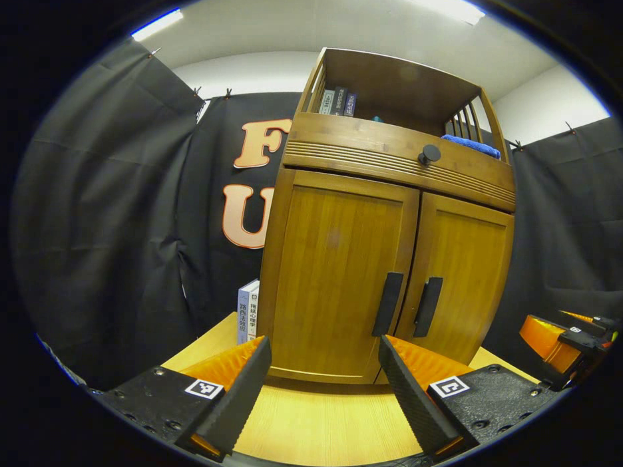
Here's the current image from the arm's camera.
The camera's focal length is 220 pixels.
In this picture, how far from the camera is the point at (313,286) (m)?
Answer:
0.370 m.
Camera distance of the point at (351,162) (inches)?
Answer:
14.4 in.
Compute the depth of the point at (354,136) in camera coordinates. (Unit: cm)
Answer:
36.9 cm.
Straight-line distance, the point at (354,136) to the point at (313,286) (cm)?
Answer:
33.0 cm.
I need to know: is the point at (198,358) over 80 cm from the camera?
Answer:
No.
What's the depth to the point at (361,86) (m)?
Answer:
0.569 m.
